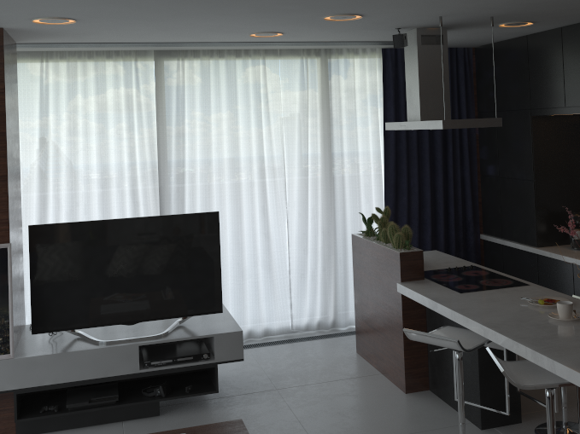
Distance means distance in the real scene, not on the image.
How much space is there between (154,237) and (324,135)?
2.19 metres

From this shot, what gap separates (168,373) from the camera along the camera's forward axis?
516cm

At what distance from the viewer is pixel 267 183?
678cm

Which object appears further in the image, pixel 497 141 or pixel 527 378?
pixel 497 141

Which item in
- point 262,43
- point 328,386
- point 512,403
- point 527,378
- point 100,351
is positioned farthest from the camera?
point 262,43

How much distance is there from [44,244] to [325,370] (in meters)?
2.27

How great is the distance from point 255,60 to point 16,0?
2.99 metres

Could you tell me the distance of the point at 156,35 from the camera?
534cm

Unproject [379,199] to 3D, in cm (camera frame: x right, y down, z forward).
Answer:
(83, -17, 700)

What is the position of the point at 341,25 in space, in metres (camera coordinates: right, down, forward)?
(0.35, -1.33, 5.11)

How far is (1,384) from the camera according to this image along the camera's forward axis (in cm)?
491

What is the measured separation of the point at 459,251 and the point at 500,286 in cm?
232

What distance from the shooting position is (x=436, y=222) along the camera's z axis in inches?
281

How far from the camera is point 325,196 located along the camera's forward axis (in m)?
6.90

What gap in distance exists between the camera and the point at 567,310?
4.06m

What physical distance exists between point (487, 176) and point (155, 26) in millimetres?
3587

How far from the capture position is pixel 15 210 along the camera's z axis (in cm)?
525

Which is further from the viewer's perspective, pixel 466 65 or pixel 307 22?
pixel 466 65

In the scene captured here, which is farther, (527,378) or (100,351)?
(100,351)

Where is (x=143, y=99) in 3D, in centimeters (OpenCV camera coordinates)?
(-126, -101, 646)

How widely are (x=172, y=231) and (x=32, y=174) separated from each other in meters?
1.74

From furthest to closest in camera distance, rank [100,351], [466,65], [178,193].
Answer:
[466,65] → [178,193] → [100,351]

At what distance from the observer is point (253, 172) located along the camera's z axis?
6.71 meters
